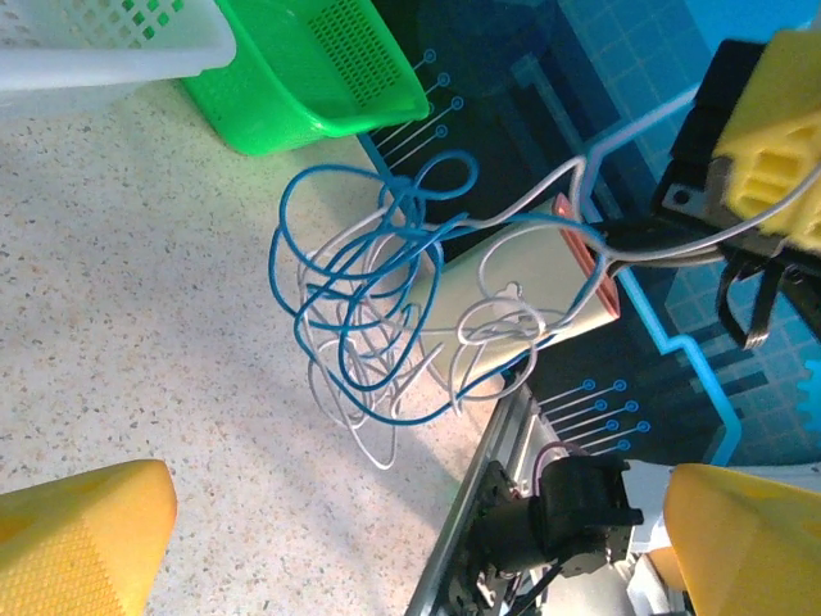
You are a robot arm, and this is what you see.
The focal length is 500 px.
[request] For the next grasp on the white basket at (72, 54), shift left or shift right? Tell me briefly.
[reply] Left!
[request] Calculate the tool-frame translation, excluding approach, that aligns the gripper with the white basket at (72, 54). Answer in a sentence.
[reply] Shift 0.155 m left and 0.073 m up.
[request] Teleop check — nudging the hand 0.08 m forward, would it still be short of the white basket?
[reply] Yep
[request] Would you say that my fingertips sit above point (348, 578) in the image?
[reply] Yep.
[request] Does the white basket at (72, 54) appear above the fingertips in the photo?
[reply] Yep.
